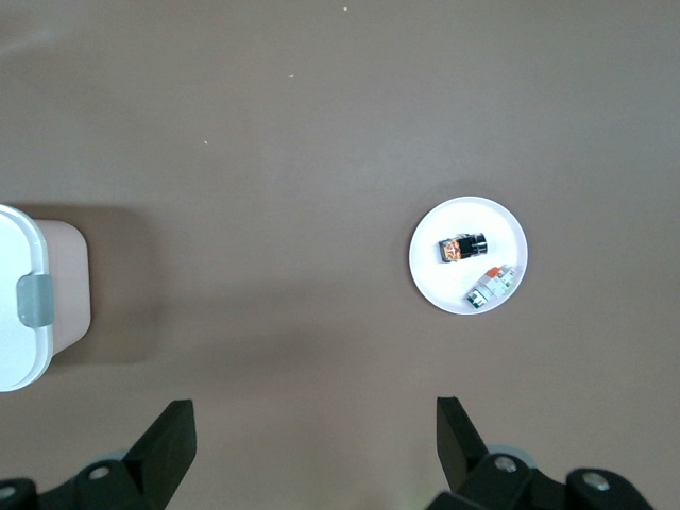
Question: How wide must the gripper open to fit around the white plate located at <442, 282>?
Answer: about 18.5 centimeters

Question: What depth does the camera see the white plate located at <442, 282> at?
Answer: about 65.6 centimeters

